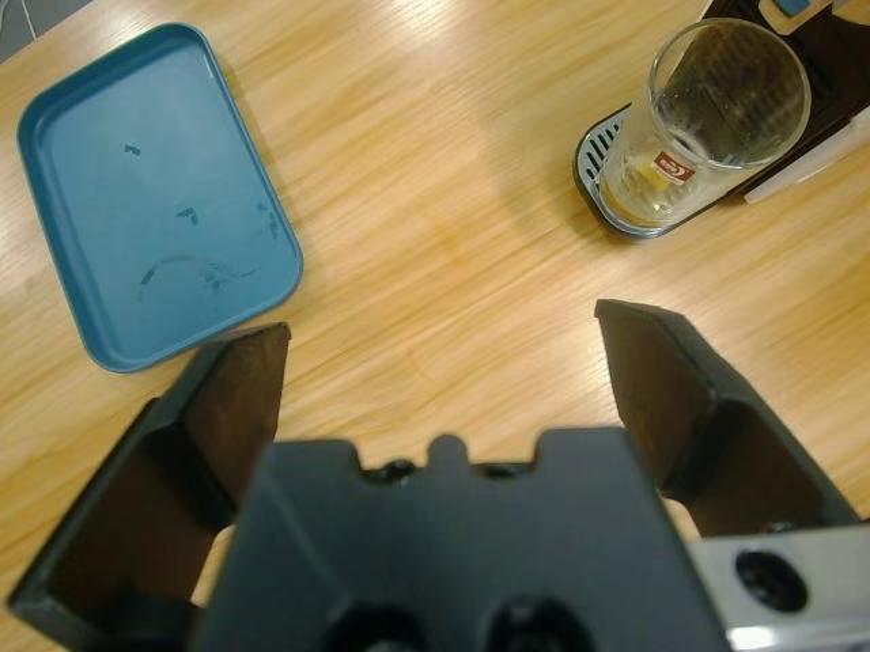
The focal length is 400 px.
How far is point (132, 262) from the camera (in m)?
0.295
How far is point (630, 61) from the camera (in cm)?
28.5
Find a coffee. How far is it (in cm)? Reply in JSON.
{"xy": [646, 204], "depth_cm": 21.6}
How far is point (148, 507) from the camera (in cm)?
6.8
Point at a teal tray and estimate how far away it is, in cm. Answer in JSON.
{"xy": [143, 190], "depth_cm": 29.7}
